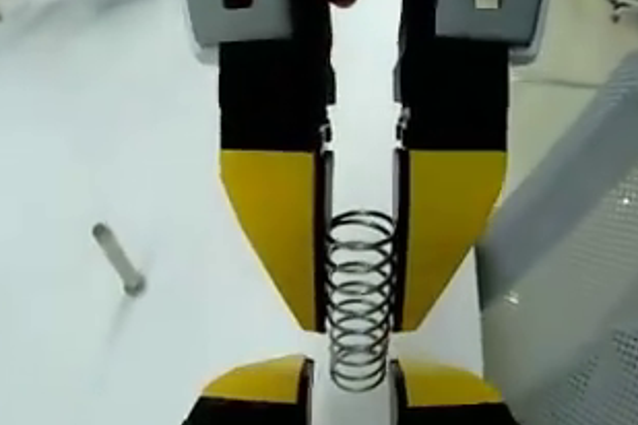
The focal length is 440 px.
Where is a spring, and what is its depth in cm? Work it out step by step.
Pixel: (362, 275)
Endpoints: (327, 301), (391, 301)
Apparent size = 391 - 327 = 64 px
Physical size ≈ 1.5 cm
Depth = focal length × physical size / apparent size = 440 × 1.5 / 64 = 10.3 cm
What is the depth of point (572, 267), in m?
0.236
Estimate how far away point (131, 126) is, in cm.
37.2
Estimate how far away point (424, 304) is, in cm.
9.5
